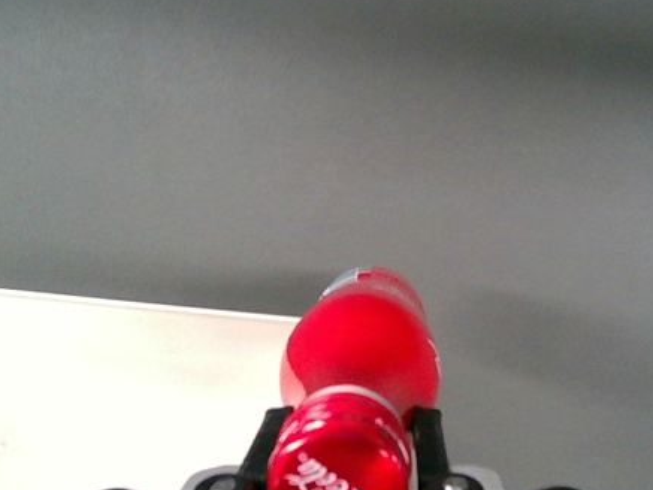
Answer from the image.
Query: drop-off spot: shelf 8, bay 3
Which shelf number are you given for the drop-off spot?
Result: The drop-off spot is on shelf 8.
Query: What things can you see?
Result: red bottle, black gripper fingers, grey surface, bright pale area
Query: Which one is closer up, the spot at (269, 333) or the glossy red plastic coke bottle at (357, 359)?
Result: the glossy red plastic coke bottle at (357, 359)
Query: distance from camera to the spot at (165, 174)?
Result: 0.44 m
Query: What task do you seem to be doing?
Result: I seem to be holding a red bottle in my gripper, perhaps to move it somewhere.
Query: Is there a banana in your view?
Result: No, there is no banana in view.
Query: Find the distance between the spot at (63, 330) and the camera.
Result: 0.47 m
